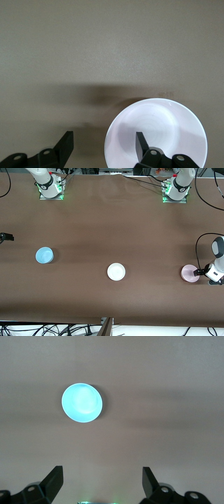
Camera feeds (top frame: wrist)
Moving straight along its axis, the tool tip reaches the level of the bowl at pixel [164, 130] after 31 mm.
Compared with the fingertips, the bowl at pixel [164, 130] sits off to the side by 85 mm to the right.
